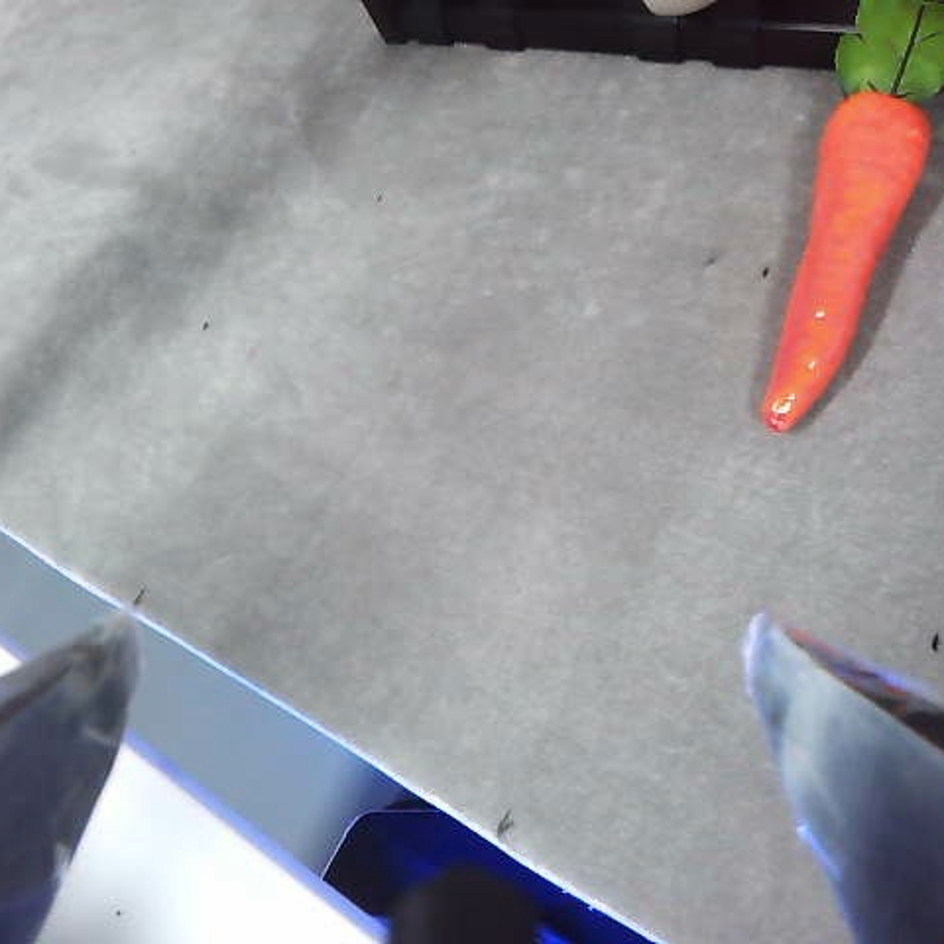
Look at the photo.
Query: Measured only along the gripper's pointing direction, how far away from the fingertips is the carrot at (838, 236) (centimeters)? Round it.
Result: approx. 23 centimeters
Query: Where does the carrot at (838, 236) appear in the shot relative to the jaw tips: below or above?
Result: above
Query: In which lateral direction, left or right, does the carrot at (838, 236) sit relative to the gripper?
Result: right
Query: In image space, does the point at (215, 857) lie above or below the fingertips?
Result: below
